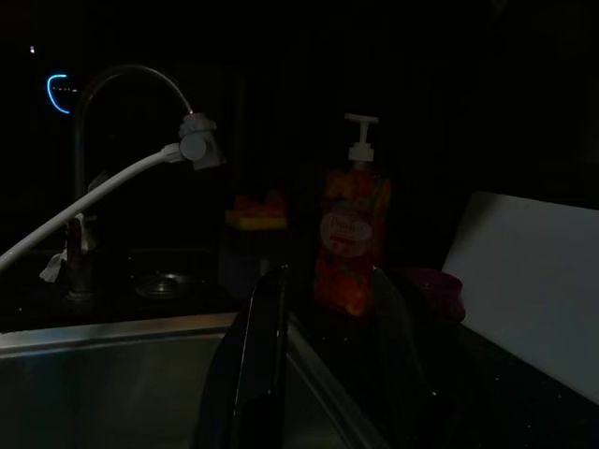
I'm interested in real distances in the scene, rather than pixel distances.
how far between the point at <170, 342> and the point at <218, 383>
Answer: 46 cm
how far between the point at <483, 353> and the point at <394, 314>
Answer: 46 cm
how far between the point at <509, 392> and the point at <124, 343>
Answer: 45 cm
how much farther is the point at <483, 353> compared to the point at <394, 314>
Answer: 38 cm
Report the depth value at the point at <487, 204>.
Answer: 56 cm
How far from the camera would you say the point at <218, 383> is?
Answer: 7 cm
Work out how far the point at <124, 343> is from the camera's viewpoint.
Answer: 46 cm
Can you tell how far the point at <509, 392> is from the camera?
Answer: 40 cm
